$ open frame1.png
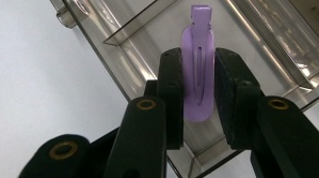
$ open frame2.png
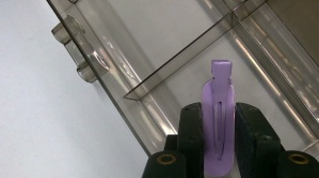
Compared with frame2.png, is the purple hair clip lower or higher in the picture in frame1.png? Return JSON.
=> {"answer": "higher"}
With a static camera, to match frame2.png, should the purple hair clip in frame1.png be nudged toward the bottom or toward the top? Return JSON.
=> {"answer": "toward the bottom"}
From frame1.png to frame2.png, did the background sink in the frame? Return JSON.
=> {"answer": "yes"}
